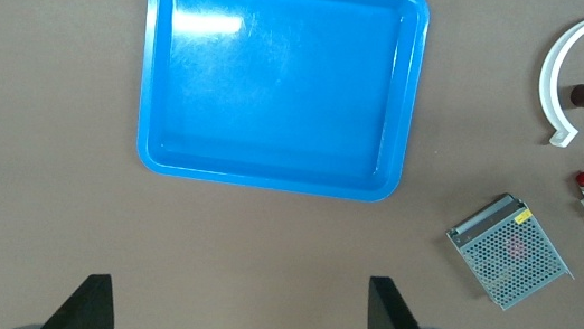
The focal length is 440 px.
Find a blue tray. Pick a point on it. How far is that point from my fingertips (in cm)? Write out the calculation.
Where the fingertips would meet: pixel (240, 299), depth ≈ 16.4 cm
Blue tray: pixel (161, 76), depth ≈ 54.6 cm
Ahead = object depth - fingertip depth = 54.6 - 16.4 = 38.2 cm
Right of the fingertips ≈ -12.3 cm
Down from the fingertips ≈ -13.7 cm
Distance = √(ahead² + right² + down²) = √(38.2² + (-12.3)² + (-13.7)²) = 42.4 cm
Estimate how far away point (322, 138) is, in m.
0.56
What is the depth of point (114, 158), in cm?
57.5
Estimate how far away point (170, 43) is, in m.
0.55
